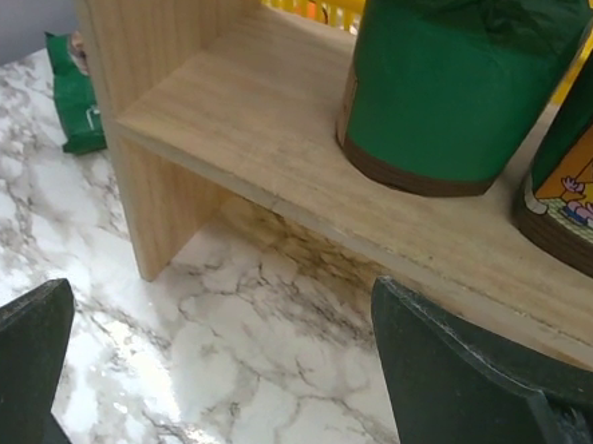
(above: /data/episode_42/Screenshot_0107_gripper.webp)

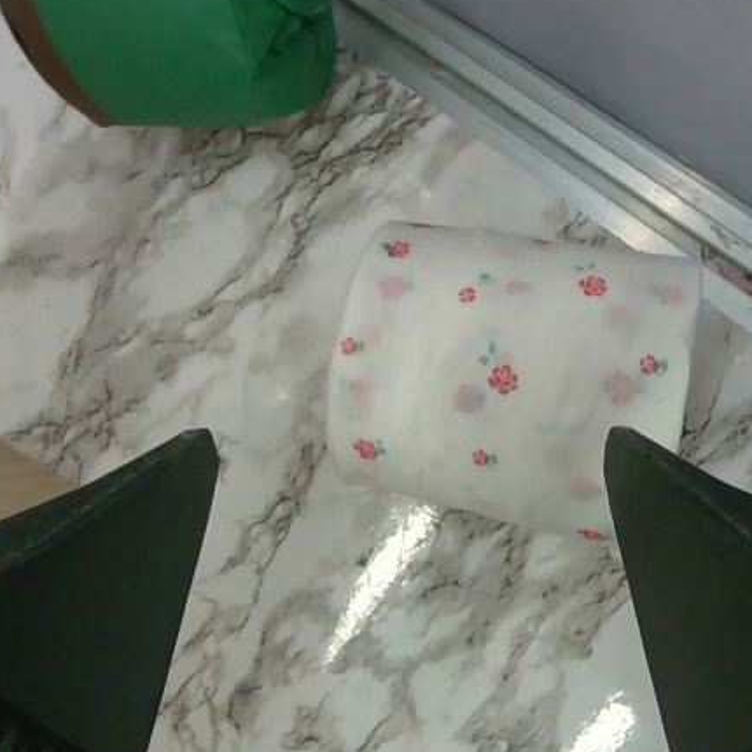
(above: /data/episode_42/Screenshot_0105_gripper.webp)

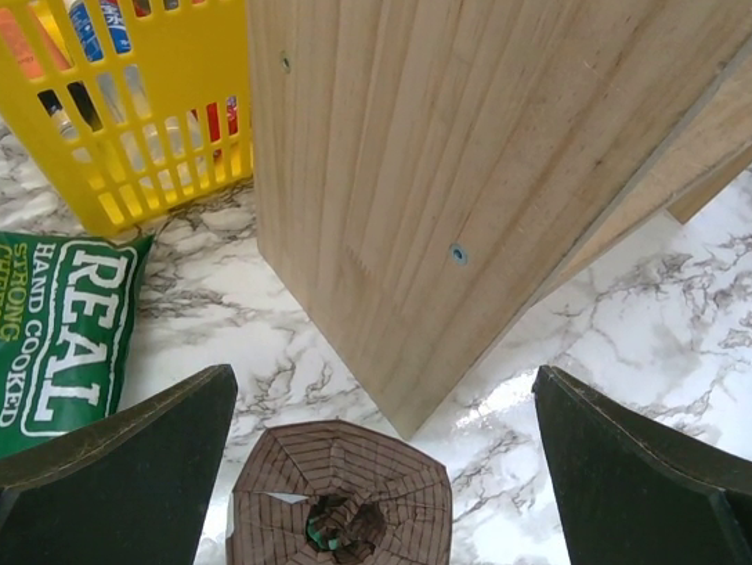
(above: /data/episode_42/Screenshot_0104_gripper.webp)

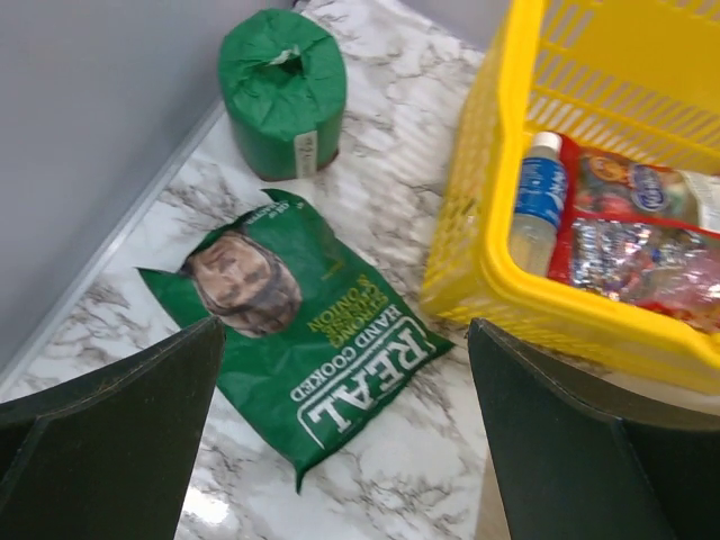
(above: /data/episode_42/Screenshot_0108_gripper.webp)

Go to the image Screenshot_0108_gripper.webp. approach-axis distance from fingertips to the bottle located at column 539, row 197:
25.7 cm
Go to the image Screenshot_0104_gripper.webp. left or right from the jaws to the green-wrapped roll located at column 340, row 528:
left
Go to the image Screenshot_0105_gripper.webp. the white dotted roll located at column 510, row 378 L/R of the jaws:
right
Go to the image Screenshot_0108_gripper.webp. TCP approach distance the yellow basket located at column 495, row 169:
11.7 cm
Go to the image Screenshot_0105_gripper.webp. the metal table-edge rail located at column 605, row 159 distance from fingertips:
23.8 cm
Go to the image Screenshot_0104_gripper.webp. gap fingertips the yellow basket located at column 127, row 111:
27.5 cm
